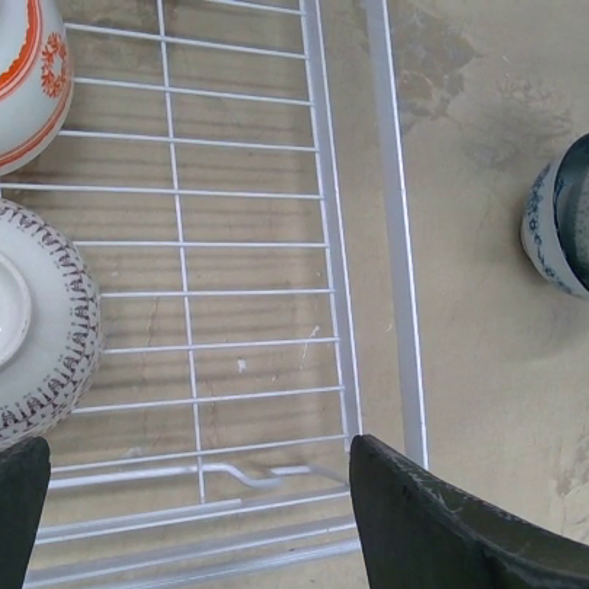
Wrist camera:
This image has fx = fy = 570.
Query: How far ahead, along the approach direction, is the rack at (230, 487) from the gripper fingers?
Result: roughly 87 mm
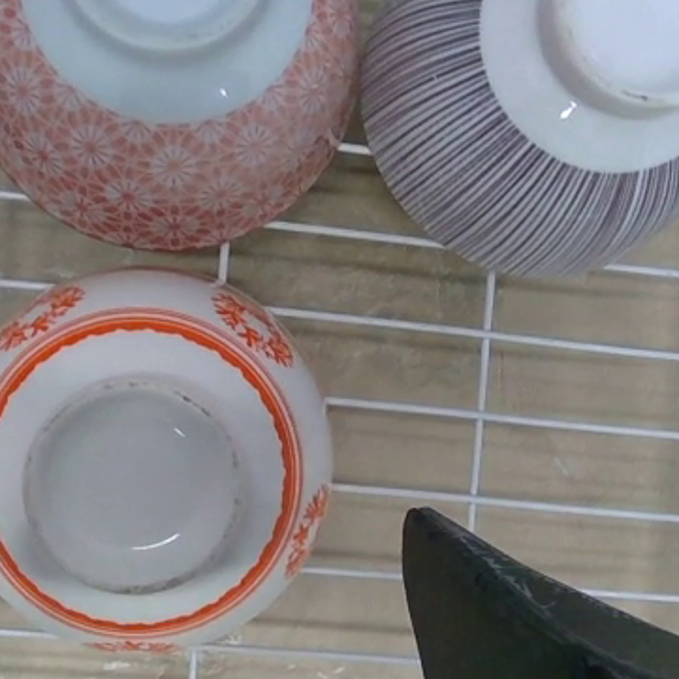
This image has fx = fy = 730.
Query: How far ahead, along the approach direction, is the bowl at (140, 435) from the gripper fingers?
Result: roughly 22 mm
